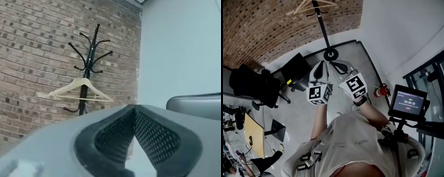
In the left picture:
What's the range from the camera to the surface at x=217, y=35? Answer: 450 mm
Give the 3D distance separating the surface at x=112, y=8 and the surface at x=101, y=65. Answer: 760 mm
Roughly how far is the surface at x=113, y=42 from the surface at x=94, y=0 in the actual scene? Answer: 582 mm
